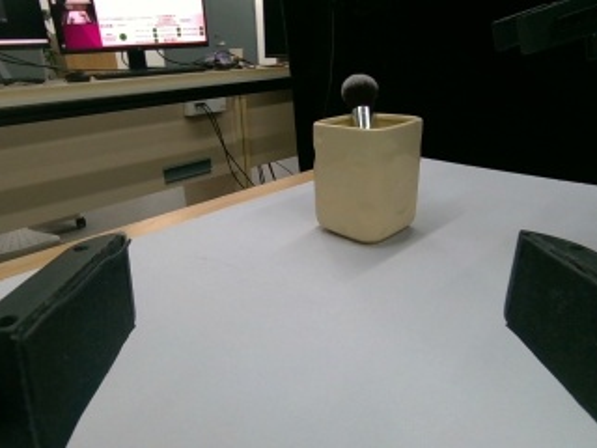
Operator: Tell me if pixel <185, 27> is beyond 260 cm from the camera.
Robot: no
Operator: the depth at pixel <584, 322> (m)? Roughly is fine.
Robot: 0.07 m from the camera.
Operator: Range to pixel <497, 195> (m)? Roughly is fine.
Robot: 0.50 m from the camera.
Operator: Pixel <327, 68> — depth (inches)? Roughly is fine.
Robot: Roughly 54 in from the viewpoint.
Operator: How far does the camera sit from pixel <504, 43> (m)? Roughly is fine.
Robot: About 0.35 m from the camera.
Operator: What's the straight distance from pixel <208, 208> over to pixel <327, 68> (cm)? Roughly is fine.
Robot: Estimated: 99 cm.
